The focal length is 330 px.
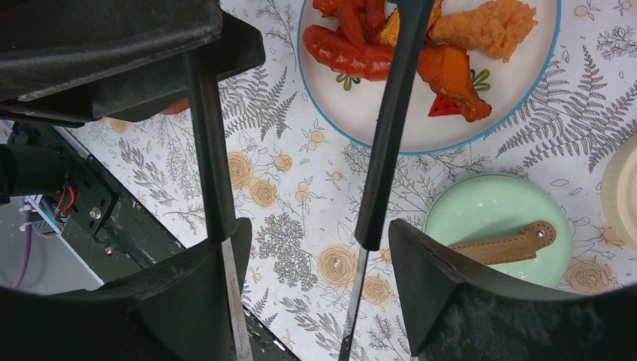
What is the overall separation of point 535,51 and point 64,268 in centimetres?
59.5

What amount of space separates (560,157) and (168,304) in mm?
294

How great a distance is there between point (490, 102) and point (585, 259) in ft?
0.476

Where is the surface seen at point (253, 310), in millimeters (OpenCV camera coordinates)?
(-74, 137, 353)

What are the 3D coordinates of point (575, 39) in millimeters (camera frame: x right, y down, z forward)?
(195, -112, 248)

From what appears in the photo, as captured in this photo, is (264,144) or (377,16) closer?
(377,16)

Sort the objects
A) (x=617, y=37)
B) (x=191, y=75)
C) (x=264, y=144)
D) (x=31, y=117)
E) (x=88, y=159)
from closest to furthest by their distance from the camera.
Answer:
(x=191, y=75)
(x=31, y=117)
(x=617, y=37)
(x=264, y=144)
(x=88, y=159)

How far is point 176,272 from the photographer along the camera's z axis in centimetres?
8.2

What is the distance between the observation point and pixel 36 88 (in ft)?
0.305

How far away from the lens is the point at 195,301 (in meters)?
0.082

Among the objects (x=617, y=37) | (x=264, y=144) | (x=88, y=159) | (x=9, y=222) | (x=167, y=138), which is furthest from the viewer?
(x=9, y=222)

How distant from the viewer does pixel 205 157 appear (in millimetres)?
95

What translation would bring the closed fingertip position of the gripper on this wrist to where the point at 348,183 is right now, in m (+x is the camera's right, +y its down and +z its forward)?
(0.026, -0.019, 0.162)

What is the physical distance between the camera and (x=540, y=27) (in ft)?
0.797

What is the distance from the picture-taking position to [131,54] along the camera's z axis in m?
0.087

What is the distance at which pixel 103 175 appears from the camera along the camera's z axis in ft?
1.344

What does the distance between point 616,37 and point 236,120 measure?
329 mm

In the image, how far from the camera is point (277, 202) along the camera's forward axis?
336 mm

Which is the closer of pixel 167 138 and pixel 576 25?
pixel 576 25

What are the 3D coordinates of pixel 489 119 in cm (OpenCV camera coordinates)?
(13.2, -5.1, 25.4)

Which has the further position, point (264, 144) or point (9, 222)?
point (9, 222)

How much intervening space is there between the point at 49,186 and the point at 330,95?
0.374 meters

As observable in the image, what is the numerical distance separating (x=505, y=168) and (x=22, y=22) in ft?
0.979

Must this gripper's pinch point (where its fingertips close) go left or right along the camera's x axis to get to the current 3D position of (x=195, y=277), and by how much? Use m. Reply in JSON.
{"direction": "left", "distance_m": 0.031}

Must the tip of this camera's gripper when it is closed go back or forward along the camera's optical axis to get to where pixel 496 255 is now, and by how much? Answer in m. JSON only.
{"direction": "forward", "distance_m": 0.090}

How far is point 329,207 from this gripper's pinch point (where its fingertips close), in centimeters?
17.0

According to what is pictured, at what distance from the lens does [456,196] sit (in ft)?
0.860
